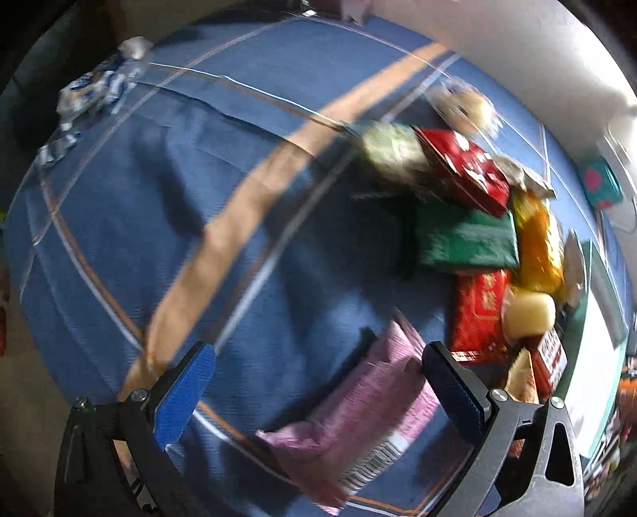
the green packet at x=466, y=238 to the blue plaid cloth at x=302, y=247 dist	100 mm
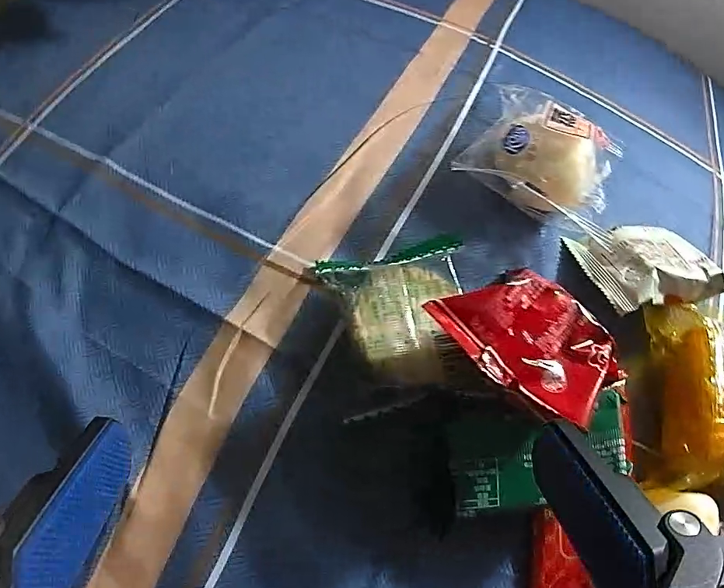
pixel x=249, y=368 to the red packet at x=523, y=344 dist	110 mm
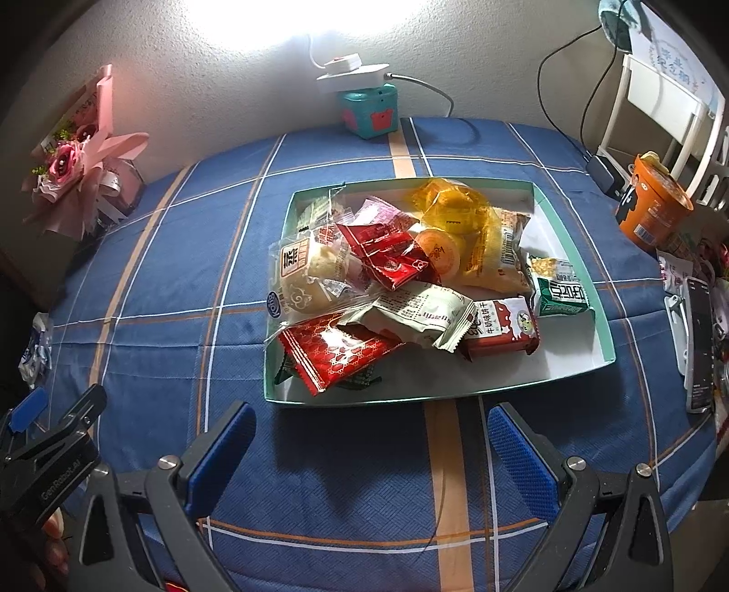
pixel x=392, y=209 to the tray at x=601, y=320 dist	228 mm
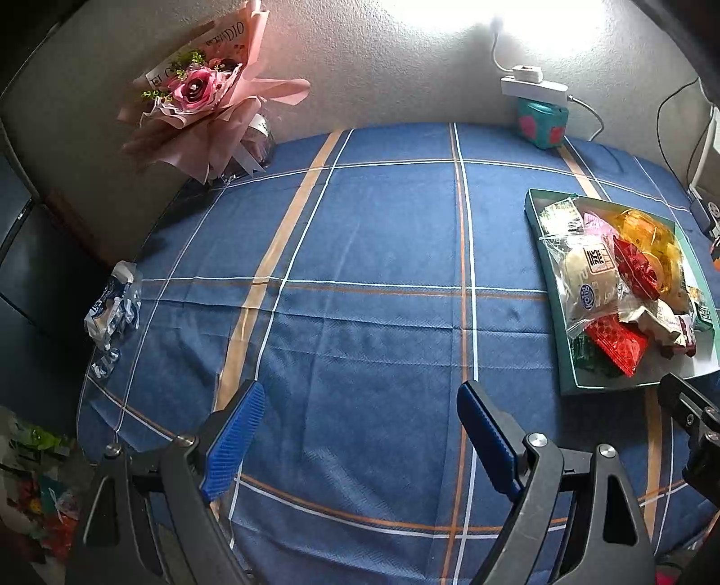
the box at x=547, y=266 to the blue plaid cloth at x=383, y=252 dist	175 mm
